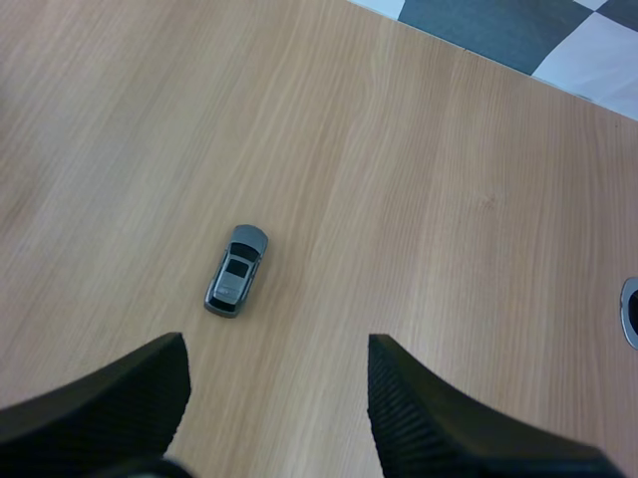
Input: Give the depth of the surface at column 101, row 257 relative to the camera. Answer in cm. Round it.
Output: 27 centimetres
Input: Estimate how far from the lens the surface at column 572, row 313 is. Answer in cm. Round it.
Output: 34 centimetres
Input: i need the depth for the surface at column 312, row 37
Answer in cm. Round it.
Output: 34 centimetres
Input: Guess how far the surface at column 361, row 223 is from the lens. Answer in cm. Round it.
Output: 32 centimetres
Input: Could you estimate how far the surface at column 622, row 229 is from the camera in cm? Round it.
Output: 37 centimetres
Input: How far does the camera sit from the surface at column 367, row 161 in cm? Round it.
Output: 33 centimetres
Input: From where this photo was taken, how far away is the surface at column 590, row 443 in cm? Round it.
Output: 31 centimetres
